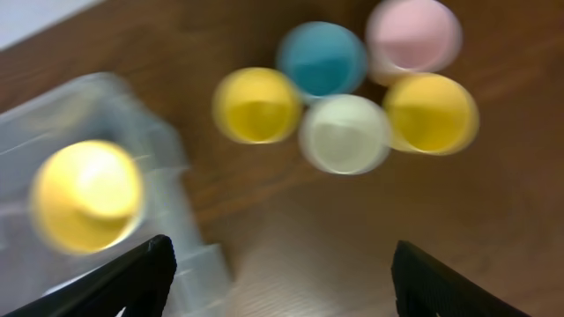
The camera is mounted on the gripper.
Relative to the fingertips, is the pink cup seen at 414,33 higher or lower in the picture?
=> higher
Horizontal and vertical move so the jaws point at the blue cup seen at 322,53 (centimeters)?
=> 4.2 right, 4.7 up
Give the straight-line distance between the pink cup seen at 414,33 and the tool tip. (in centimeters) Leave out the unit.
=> 28.0
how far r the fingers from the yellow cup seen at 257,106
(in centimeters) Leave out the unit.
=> 22.7
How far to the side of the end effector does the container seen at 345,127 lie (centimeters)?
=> 6.4 right
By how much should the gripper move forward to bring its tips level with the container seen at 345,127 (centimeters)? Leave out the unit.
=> 19.6
